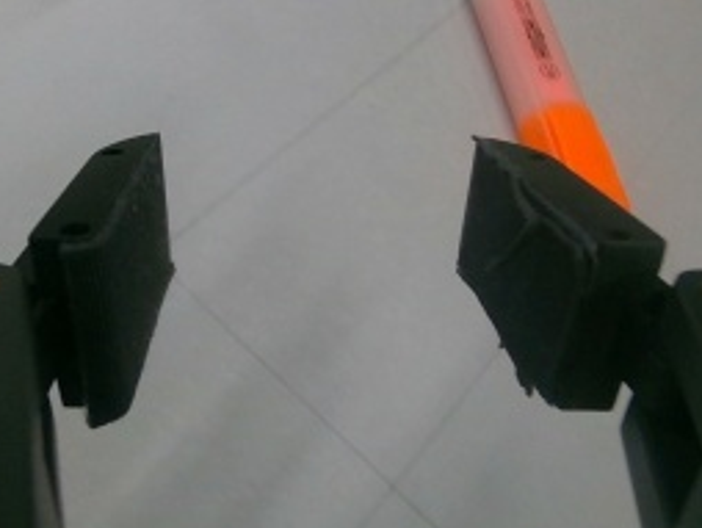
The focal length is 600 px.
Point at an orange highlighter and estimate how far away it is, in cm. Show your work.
Location: (554, 123)
Edge pixels: (509, 109), (572, 81)
Size in pixels = √((572 − 509)² + (109 − 81)²) = 69 px
Real size ≈ 2.2 cm
Distance from the camera = focal length × real size / size in pixels = 600 × 2.2 / 69 = 19.1 cm
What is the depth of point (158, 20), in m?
0.22
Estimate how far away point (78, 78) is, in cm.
20.8
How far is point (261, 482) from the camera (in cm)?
14.9
